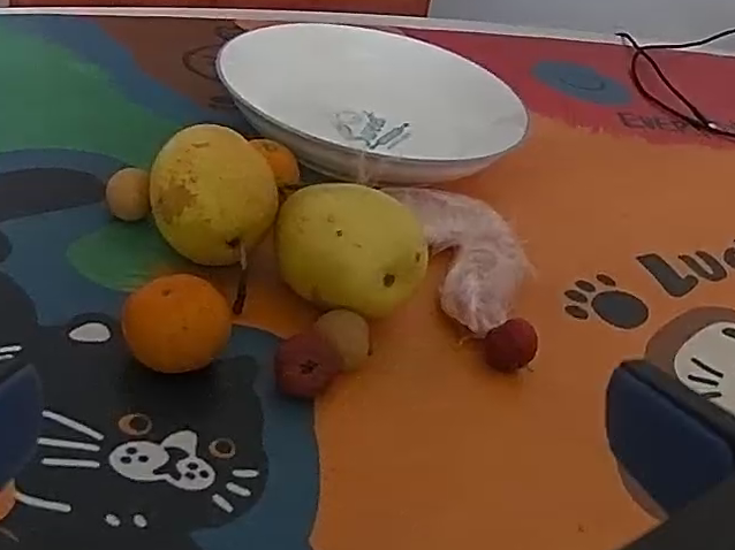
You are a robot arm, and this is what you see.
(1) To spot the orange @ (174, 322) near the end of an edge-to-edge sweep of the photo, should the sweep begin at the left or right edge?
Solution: right
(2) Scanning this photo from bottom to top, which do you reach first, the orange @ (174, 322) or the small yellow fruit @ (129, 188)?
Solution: the orange
